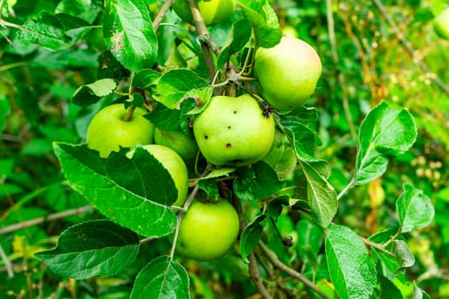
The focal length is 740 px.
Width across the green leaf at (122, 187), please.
5.3 centimetres.

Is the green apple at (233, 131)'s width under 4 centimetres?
Nope.

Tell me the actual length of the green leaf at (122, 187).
9.8 centimetres.

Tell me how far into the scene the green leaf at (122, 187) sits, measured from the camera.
52.4 centimetres.

